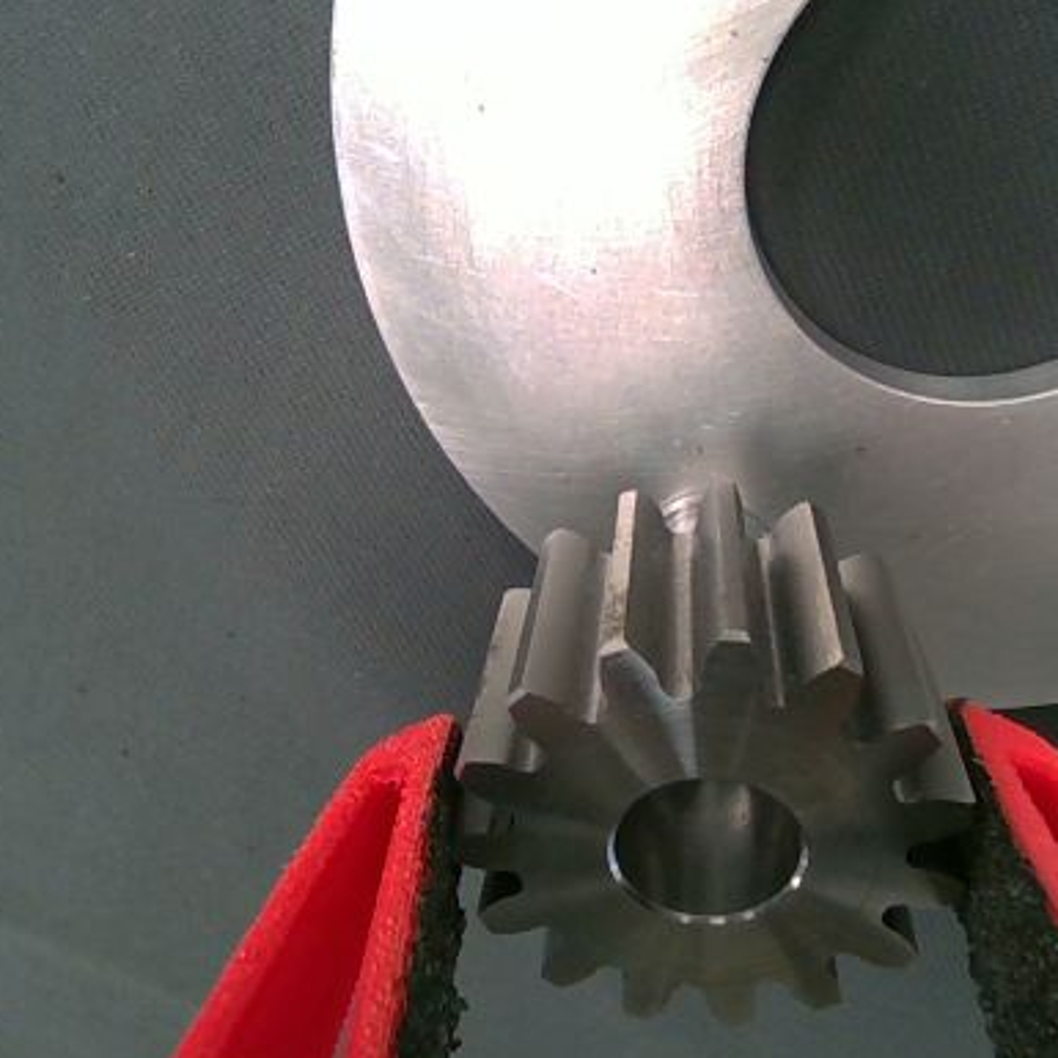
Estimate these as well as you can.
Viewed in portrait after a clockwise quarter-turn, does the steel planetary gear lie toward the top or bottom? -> Bottom
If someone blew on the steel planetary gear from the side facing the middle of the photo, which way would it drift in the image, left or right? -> Right
